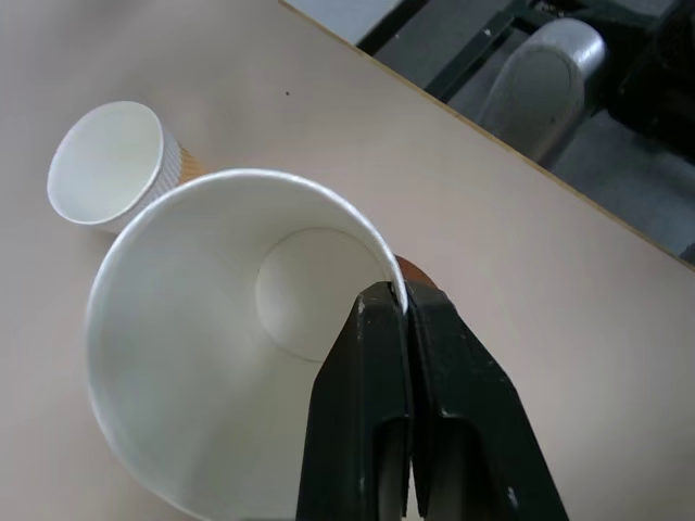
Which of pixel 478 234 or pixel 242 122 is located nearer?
pixel 478 234

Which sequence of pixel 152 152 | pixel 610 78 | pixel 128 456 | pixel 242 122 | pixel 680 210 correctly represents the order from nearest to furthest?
pixel 128 456 → pixel 152 152 → pixel 242 122 → pixel 610 78 → pixel 680 210

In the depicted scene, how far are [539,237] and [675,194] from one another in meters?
0.867

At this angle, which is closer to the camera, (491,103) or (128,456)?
(128,456)

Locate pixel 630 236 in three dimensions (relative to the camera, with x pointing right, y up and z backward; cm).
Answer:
(15.2, 1.4, -22.8)

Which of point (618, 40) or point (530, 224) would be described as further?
point (618, 40)

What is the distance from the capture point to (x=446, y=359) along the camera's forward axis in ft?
0.216

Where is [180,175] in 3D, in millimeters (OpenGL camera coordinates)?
(-94, 49, -239)

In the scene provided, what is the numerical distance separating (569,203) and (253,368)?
0.640ft

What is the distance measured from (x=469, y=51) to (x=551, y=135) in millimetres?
688

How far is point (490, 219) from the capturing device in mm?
247

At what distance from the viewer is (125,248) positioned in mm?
93

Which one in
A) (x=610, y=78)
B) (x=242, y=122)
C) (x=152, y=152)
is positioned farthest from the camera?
(x=610, y=78)

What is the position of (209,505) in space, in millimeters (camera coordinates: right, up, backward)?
(-29, -51, -88)

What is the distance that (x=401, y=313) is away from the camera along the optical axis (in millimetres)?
78

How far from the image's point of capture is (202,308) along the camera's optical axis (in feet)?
0.437

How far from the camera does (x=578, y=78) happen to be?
358 mm

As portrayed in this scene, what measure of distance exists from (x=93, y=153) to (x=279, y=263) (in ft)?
0.521

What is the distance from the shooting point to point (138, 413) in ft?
0.319

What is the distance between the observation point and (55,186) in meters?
0.232

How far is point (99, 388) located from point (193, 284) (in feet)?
0.131

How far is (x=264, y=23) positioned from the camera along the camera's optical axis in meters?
0.326

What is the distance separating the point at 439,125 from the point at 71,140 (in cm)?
21.6
